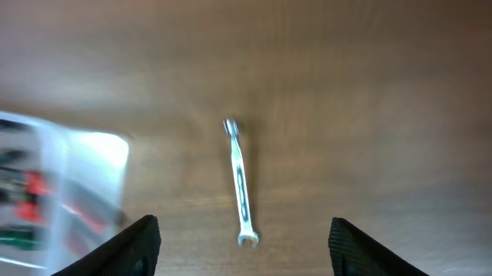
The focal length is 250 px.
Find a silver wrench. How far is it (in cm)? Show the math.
Location: (247, 234)
Endpoints: (233, 119), (248, 239)
Span in pixels = sqrt((248 - 233)^2 + (239 - 119)^2) = 121 px
True span: about 11.8 cm
Distance from the camera = focal length * true span / span in pixels = 250 * 11.8 / 121 = 24.4 cm
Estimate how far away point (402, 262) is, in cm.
6.1
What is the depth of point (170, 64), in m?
0.25
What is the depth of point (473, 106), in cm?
22.5
